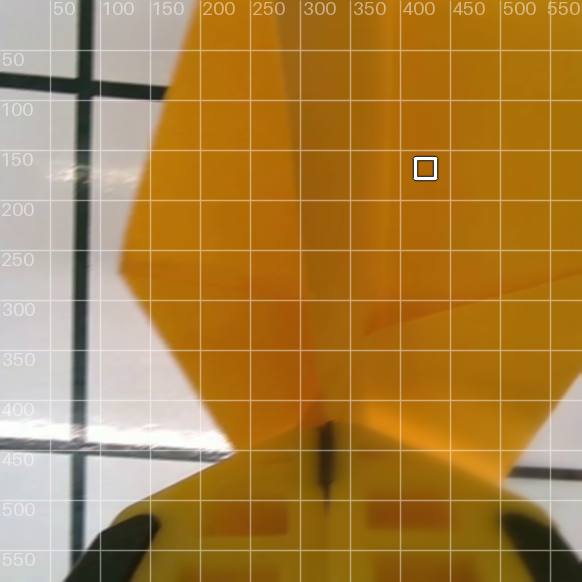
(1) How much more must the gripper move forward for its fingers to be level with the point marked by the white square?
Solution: Around 7.0 cm.
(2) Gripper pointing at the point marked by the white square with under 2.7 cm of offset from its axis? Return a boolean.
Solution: False
